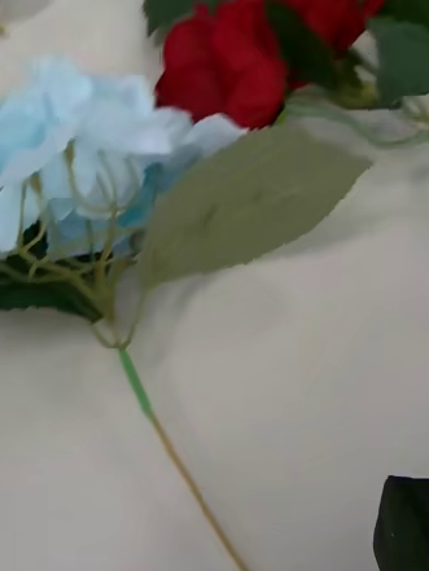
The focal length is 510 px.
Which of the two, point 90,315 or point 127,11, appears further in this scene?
point 127,11

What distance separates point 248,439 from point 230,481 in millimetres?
20

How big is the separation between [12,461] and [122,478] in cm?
5.0

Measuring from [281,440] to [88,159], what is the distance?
0.16 meters

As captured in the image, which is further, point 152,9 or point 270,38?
point 152,9

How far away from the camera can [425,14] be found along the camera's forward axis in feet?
0.83

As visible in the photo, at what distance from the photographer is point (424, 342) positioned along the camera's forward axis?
0.28 metres

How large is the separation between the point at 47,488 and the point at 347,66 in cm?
25.6

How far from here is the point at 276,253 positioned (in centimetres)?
28.0

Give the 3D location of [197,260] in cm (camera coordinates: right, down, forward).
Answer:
(-0.8, -1.2, 24.2)

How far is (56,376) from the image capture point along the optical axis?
24.1 centimetres

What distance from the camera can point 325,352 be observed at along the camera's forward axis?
0.27 meters

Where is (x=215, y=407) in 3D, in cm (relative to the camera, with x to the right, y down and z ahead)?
(0.0, 5.8, 25.2)

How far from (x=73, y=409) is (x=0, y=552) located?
6.4 cm

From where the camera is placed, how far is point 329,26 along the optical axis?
0.26 m

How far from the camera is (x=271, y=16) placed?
0.24 m

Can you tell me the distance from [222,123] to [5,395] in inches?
6.29

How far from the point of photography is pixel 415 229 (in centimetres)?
30.1

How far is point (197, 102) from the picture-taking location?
229mm

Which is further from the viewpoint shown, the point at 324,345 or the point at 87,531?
the point at 324,345

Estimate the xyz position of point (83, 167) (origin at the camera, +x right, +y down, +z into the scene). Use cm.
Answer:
(-5.3, -4.7, 19.8)
